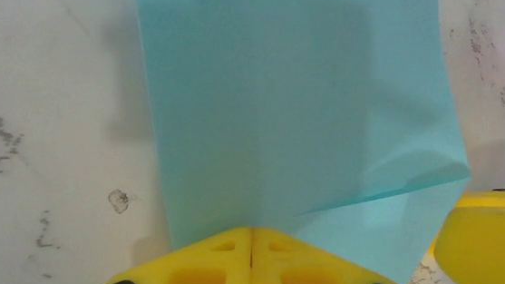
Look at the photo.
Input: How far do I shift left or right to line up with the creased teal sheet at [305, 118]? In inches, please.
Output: Right by 0.6 inches
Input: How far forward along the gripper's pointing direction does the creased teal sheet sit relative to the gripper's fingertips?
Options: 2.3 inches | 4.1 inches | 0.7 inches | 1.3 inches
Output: 0.7 inches
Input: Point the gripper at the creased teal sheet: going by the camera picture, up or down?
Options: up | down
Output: up
